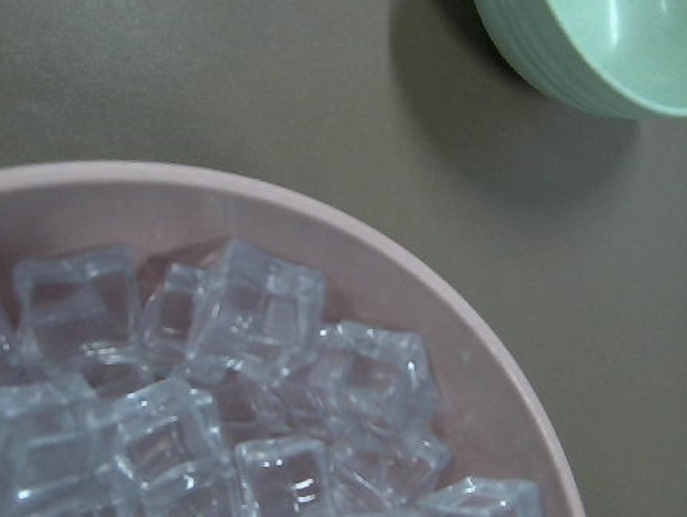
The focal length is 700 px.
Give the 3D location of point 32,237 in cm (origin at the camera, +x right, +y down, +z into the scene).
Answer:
(-6.8, -0.5, 14.9)

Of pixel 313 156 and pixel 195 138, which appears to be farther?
pixel 313 156

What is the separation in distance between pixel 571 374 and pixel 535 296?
3.7 centimetres

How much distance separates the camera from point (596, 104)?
255mm

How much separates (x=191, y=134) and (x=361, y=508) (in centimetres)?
12.4

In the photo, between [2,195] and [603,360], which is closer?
[2,195]

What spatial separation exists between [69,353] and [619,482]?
244 mm

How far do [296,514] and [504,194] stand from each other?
0.164 m

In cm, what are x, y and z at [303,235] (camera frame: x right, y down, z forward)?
(-1.0, -0.6, 17.6)

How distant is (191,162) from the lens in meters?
0.222

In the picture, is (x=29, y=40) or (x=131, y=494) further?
(x=29, y=40)

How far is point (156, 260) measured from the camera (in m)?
0.166

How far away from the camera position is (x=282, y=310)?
0.169 m

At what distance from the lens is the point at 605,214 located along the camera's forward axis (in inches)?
12.40

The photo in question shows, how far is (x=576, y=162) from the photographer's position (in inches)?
12.16

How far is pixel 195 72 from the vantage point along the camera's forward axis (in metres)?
0.225

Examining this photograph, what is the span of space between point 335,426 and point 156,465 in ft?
0.143

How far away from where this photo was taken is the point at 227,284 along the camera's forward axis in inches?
6.56

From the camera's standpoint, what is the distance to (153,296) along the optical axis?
0.546 feet

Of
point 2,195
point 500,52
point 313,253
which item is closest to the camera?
point 2,195

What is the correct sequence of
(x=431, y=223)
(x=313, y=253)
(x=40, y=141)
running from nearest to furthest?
(x=313, y=253) < (x=40, y=141) < (x=431, y=223)

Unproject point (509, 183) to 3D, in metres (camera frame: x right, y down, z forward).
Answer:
(0.067, -0.030, 0.289)

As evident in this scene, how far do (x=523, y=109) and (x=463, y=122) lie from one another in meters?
0.032
